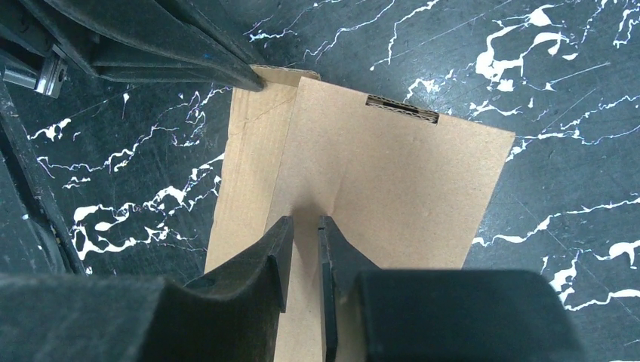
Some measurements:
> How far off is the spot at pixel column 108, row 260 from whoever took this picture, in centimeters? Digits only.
25.1
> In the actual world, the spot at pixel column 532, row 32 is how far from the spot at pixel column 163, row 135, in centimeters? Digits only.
22.3
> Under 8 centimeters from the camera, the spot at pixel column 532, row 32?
Nope.
